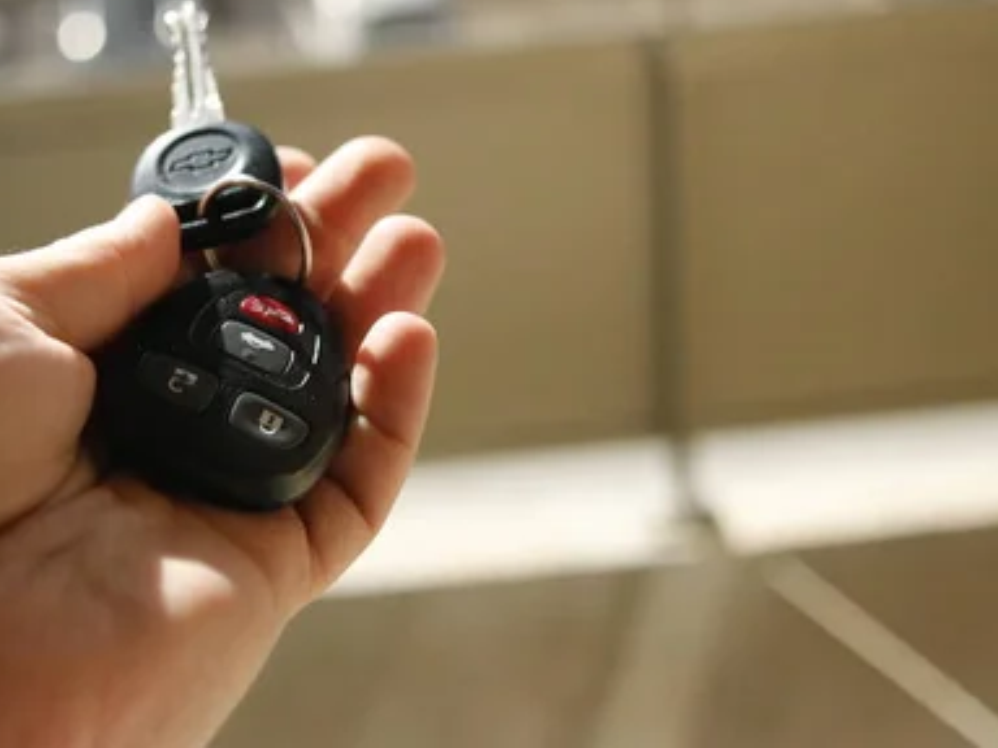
1. How wide does the hand have to open to take the metal key blade? Give it in m. Number only.
0.009
2. Any idea how wide the key ring is? Give it in m. Number only.
0.025
3. check: width of the car key located at (227, 388) < 0.02 m?
no
